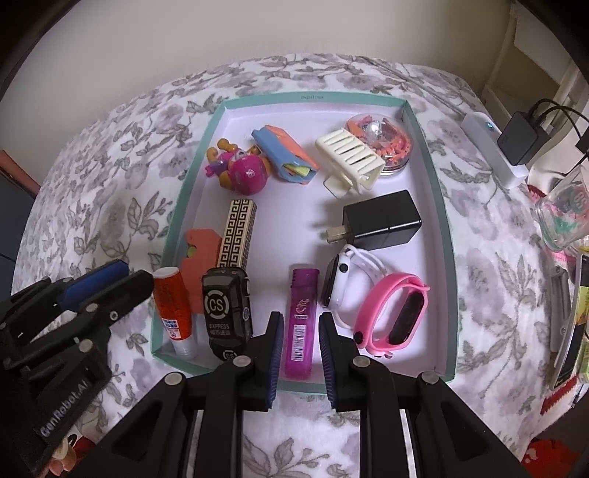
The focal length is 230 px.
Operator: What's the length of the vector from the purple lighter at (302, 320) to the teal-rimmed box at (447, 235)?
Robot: 13.2 cm
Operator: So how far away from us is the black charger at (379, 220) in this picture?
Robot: 14.4 cm
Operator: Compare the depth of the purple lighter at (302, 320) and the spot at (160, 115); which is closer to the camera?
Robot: the purple lighter at (302, 320)
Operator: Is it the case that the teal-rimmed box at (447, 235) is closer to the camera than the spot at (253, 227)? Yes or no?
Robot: yes
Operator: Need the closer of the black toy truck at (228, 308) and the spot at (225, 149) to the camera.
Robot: the black toy truck at (228, 308)
